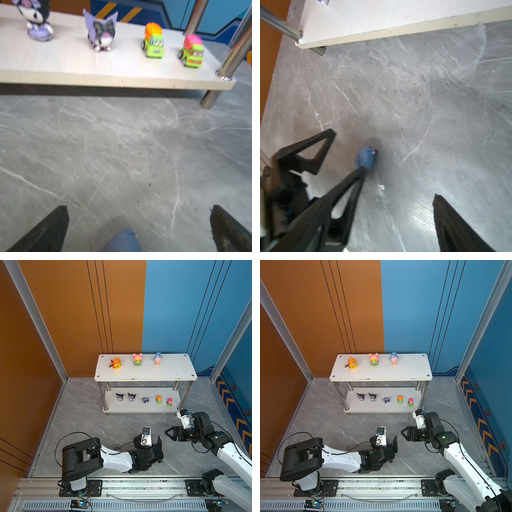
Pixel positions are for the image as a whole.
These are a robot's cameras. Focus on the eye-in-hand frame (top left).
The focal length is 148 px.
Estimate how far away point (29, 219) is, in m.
0.144
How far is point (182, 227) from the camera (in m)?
0.167
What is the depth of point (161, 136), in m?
0.241
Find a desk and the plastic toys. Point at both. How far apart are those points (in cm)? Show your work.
Desk: at (138, 149), depth ≈ 21.7 cm
Plastic toys: at (153, 44), depth ≈ 23.7 cm
Difference in the image plane ≈ 15.6 cm
Depth difference = 23.7 − 21.7 = 2.0 cm
Straight-line distance = √(difference in the image plane² + depth difference²) = √(15.6² + 2.0²) = 15.7 cm
